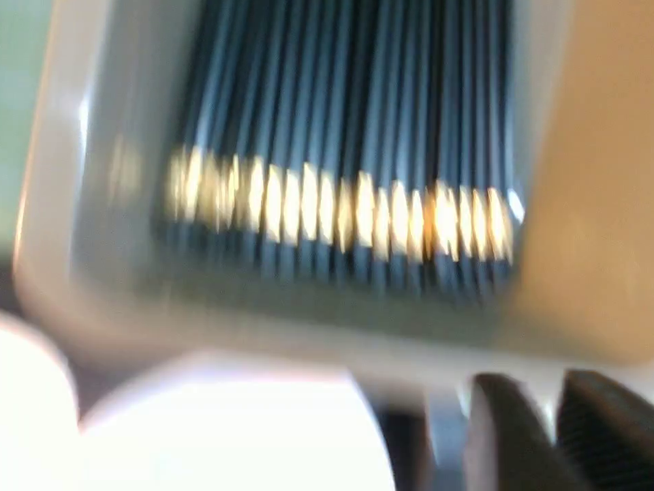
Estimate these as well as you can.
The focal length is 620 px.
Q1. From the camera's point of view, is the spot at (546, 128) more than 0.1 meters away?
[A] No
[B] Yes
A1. B

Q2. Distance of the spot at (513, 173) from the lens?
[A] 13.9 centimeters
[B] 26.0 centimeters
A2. B

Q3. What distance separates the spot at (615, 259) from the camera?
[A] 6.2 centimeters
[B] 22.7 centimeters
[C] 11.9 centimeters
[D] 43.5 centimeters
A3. B

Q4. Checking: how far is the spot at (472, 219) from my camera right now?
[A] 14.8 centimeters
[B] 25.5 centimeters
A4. B

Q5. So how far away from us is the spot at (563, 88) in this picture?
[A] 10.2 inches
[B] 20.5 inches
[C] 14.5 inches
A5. A

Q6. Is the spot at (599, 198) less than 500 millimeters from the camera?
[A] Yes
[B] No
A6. A

